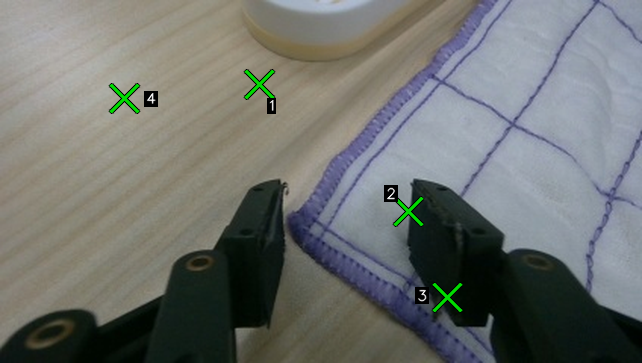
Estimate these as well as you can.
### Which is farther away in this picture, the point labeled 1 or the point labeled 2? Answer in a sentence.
Of the point labeled 1 and the point labeled 2, the more distant from the viewpoint is the point labeled 1.

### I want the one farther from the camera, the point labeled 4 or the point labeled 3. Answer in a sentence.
Of the point labeled 4 and the point labeled 3, the more distant from the viewpoint is the point labeled 4.

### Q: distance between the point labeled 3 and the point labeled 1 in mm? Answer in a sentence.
The Euclidean distance from the point labeled 3 to the point labeled 1 measures 108 millimetres.

